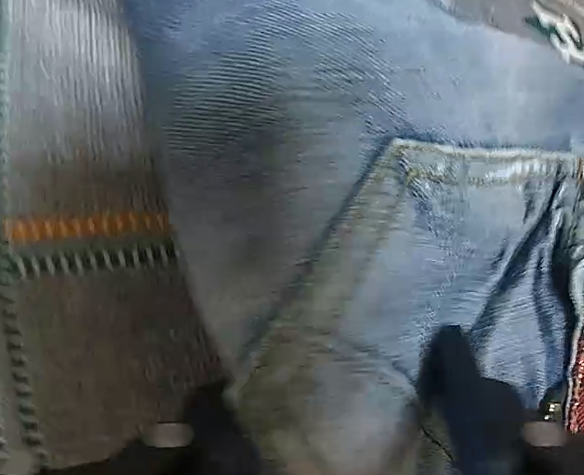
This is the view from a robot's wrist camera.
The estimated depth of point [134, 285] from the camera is 13.2 centimeters.
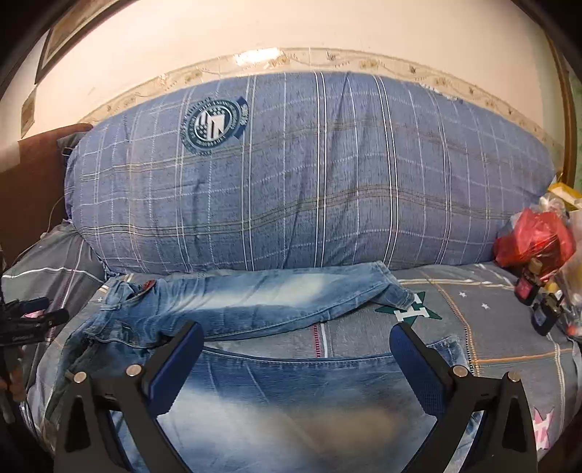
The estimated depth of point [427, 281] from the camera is 39.0 centimeters.
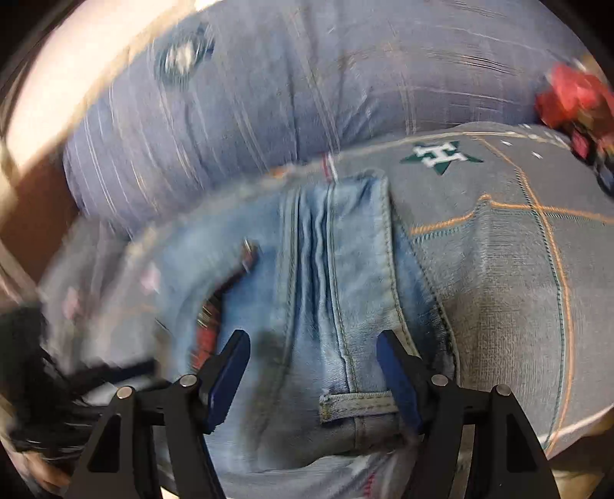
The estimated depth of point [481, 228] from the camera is 17.3 centimeters.
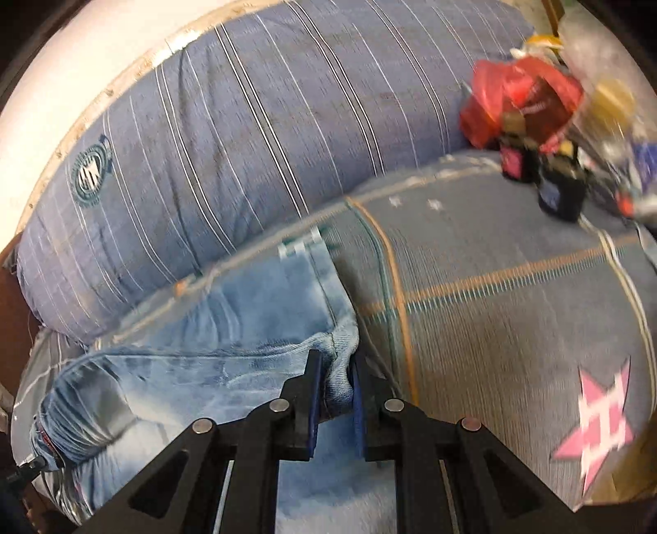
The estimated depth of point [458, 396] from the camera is 13.2 centimeters.
